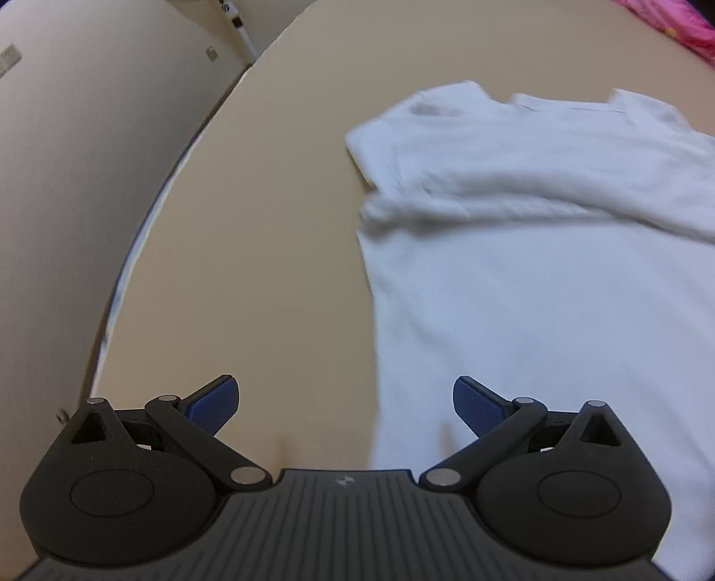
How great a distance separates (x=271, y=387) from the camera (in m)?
0.25

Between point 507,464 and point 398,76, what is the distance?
53.9 centimetres

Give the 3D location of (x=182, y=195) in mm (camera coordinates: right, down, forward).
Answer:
(-258, -171, 433)

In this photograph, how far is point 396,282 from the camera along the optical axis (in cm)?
26.2

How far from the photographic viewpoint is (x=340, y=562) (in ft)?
0.13

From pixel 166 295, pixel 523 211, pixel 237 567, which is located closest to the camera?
pixel 237 567

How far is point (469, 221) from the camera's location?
0.878 feet

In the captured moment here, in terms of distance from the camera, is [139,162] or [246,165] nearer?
[246,165]

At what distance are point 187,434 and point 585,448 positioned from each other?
10.2cm

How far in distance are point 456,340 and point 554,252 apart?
115 mm

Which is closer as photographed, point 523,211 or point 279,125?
point 523,211

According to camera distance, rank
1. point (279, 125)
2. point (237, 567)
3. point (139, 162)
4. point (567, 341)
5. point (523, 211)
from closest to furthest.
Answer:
point (237, 567), point (567, 341), point (523, 211), point (279, 125), point (139, 162)

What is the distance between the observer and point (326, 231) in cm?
30.8

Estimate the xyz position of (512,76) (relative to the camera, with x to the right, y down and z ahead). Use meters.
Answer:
(0.240, -0.347, 0.362)

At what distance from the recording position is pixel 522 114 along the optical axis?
0.31 metres

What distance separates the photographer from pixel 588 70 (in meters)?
0.34

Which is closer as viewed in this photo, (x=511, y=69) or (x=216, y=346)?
(x=216, y=346)

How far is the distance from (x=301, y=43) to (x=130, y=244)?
105.8cm

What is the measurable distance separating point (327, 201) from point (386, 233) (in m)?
0.08

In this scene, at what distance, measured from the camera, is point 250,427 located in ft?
0.80

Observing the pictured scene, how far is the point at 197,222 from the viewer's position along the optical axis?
38.6 cm

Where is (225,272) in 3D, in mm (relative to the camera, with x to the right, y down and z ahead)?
(-132, -37, 325)
